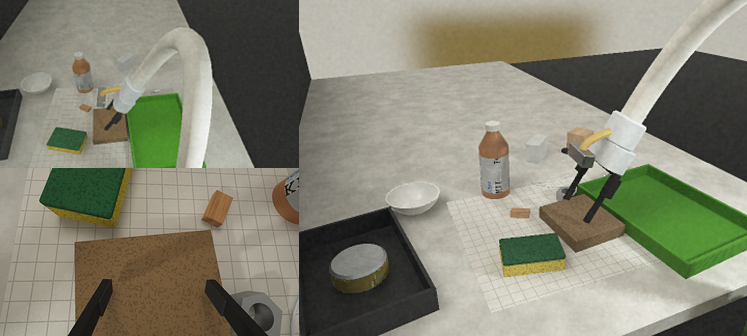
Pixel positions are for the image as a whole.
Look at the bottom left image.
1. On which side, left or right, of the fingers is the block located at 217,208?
right
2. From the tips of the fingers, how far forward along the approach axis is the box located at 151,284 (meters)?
0.009 m
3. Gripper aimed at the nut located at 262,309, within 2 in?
no
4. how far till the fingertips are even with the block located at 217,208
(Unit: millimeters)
64 mm
